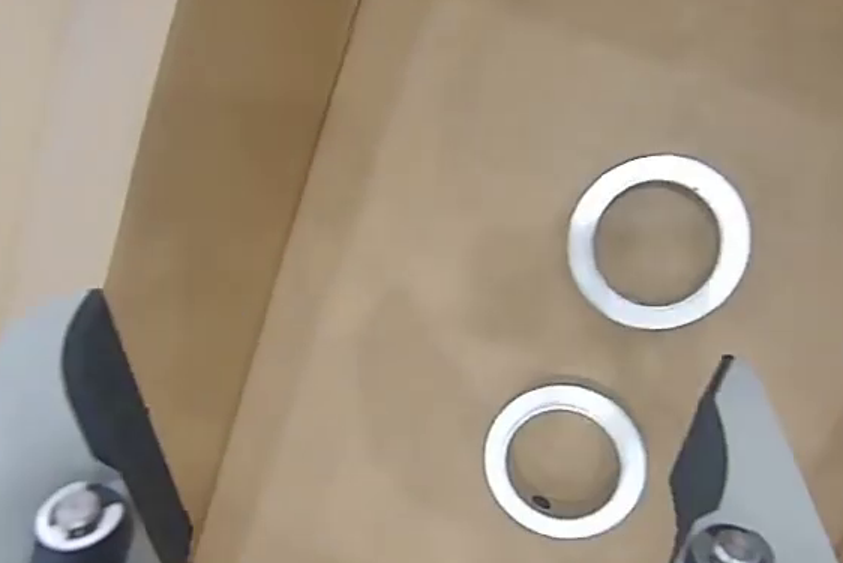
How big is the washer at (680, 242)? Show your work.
Actual size ≈ 4.9 cm
Endpoints: (569, 242), (750, 242)
Size in the image = 750 - 569 = 181 px
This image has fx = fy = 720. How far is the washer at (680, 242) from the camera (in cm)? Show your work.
Depth = focal length · actual size / size in the image = 720 · 4.9 / 181 = 19.5 cm
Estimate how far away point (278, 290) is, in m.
0.255
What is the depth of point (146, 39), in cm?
18.9
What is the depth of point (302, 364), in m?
0.258
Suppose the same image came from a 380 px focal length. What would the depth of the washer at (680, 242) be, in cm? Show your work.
Depth = focal length · actual size / size in the image = 380 · 4.9 / 181 = 10.3 cm
